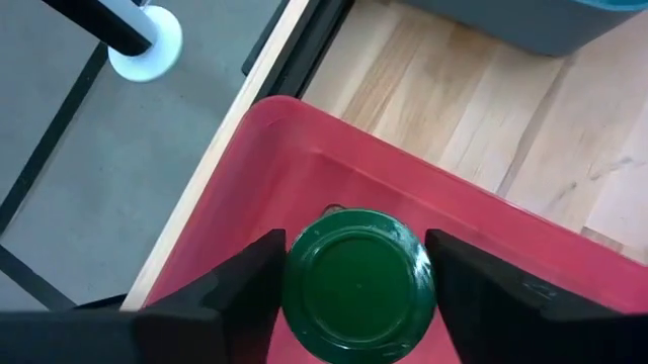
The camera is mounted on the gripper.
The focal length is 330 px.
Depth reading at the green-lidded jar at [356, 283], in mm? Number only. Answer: 91
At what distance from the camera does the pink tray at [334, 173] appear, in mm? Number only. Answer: 210
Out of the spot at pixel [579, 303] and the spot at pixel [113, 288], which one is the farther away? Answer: spot at pixel [113, 288]
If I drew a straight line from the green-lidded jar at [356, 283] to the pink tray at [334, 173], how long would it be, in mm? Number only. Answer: 125
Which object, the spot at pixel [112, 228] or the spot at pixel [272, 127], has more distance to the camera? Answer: spot at pixel [112, 228]
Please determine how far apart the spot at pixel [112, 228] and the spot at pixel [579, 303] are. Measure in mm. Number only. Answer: 1386
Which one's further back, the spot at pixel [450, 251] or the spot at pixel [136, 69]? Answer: spot at pixel [136, 69]
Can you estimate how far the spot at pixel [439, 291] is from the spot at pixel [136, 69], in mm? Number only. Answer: 1413
